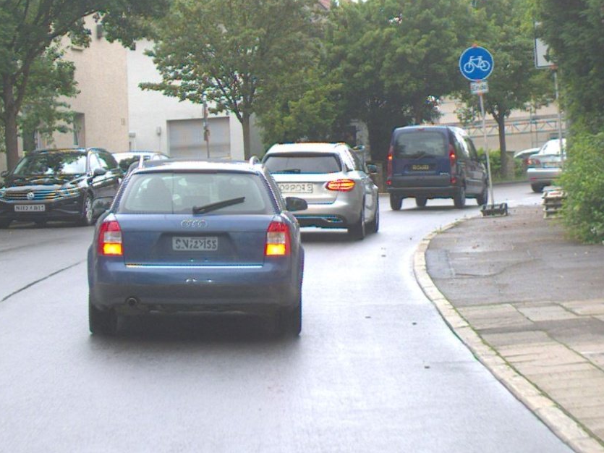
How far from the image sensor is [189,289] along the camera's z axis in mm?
18871

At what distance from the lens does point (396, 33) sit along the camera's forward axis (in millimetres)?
77091

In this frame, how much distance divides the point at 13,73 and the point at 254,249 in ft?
122

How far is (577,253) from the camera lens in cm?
2914

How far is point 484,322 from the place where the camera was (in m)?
20.7

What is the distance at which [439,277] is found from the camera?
1059 inches

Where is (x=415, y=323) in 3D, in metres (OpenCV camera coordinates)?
(0.96, 0.82, 21.10)

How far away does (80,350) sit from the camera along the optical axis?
18.4 metres

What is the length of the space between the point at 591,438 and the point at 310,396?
9.20 ft

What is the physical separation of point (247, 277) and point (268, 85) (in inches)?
1916

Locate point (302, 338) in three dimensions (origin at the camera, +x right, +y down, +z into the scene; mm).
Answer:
(8, 869, 19380)

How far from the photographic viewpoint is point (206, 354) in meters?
18.0

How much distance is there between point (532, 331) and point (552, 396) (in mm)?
4691

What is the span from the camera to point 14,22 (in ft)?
162

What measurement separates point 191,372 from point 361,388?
152 cm

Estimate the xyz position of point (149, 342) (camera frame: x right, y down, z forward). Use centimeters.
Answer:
(-118, 89, 1915)

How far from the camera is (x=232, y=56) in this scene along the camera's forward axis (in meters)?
66.2
